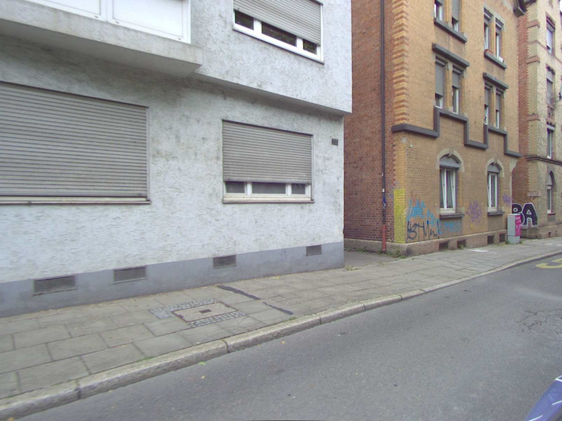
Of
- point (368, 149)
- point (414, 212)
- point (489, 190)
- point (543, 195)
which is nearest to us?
point (414, 212)

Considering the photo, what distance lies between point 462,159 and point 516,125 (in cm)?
615

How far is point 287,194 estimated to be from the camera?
7842mm

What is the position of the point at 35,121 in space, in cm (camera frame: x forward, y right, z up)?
(485, -339, 119)

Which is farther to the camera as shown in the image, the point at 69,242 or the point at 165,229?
the point at 165,229

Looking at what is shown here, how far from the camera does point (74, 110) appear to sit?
5169mm

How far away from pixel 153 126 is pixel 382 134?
7.95 meters

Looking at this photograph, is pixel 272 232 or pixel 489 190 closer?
pixel 272 232

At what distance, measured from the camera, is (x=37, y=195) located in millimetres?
4896

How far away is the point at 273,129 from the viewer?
24.7 feet

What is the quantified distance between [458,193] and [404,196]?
3.87m

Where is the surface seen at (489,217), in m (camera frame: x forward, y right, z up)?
(14.87, 9.00, -0.28)

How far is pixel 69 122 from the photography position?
5.10 meters

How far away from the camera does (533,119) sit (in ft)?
63.6

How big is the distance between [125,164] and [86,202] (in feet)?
2.69

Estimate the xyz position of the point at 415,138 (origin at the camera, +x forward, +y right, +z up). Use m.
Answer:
(11.19, 4.36, 2.24)

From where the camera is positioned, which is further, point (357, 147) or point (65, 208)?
point (357, 147)

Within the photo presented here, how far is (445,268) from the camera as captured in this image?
904 cm

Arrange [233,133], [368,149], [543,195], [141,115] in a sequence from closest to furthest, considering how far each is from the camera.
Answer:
[141,115], [233,133], [368,149], [543,195]

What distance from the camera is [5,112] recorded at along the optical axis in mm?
4623

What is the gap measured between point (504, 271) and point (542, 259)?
3.71m

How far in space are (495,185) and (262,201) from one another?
13.8 m

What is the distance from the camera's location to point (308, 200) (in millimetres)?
8134
